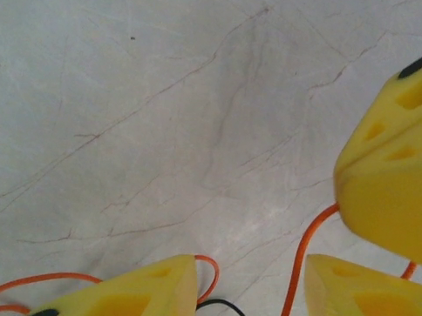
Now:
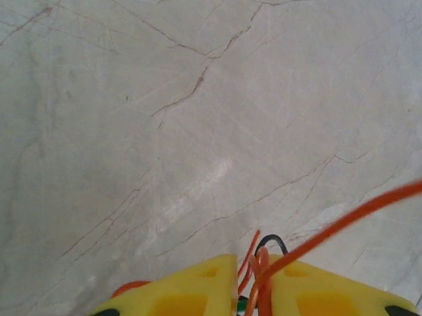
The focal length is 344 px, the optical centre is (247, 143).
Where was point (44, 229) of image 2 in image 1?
[235, 144]
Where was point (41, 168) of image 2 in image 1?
[243, 104]
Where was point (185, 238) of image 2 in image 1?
[311, 184]
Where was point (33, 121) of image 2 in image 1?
[245, 73]
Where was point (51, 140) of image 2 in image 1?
[251, 88]
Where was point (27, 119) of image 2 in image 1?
[243, 71]
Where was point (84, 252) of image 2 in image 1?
[252, 169]
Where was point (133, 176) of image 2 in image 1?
[289, 127]
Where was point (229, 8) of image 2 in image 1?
[365, 30]
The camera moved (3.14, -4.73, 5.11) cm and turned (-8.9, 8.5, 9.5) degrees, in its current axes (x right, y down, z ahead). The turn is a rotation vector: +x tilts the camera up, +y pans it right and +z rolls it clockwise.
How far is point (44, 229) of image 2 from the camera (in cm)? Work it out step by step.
In image 1: (235, 144)
Lens distortion: small
Corrected for the turn = (235, 144) rotated by (8.9, -8.5, -9.5) degrees = (179, 96)
Disparity in x = 179 - 44 = 135 px
Pixels from centre = 179 - 247 = -68 px
Depth = (focal length * move right - pixels from centre * move ahead) / disparity = (344 * 3.14 - (-68) * 5.11) / 135 = (1080.16 - (-347.48)) / 135 = 1427.64 / 135 = 10.6 cm
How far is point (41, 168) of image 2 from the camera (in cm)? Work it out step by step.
In image 1: (243, 104)
Lens distortion: small
Corrected for the turn = (243, 104) rotated by (8.9, -8.5, -9.5) degrees = (179, 53)
Disparity in x = 179 - 41 = 138 px
Pixels from centre = 179 - 247 = -68 px
Depth = (focal length * move right - pixels from centre * move ahead) / disparity = (344 * 3.14 - (-68) * 5.11) / 138 = (1080.16 - (-347.48)) / 138 = 1427.64 / 138 = 10.3 cm
